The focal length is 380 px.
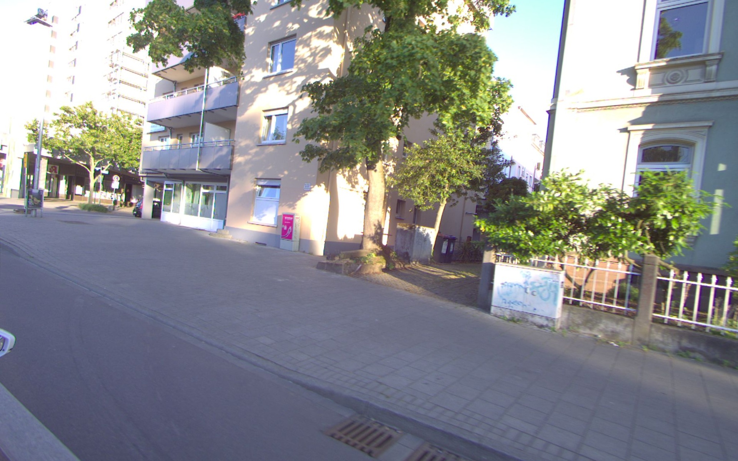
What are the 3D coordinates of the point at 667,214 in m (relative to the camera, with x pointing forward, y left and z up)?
(5.79, -4.53, 0.38)

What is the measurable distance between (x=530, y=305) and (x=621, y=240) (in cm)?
176

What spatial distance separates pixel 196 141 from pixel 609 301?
22.1 m

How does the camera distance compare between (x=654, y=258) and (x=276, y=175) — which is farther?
(x=276, y=175)

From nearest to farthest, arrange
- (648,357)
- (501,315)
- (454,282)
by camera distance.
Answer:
(648,357) < (501,315) < (454,282)

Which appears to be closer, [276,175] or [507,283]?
[507,283]

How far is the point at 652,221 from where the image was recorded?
5905mm

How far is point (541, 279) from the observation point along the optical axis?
6.56 meters

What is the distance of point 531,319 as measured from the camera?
6.61m

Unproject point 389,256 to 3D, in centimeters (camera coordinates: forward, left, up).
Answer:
(1169, -56, -48)

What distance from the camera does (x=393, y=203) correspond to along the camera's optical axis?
17685 millimetres

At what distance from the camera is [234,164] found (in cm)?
1705

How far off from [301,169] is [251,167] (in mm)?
3208

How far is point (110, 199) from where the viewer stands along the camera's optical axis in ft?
167

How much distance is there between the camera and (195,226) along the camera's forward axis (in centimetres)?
2217

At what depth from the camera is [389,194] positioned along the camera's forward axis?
17.4 meters

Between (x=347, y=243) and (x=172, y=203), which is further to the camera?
(x=172, y=203)

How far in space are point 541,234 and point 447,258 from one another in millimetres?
7170

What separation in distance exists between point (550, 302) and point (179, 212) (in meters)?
22.3

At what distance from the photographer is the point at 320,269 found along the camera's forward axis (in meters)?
10.3

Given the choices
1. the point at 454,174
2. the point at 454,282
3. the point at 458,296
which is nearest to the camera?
the point at 458,296

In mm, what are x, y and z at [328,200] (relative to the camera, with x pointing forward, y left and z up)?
(14225, 1567, 1467)

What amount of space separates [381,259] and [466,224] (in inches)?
576
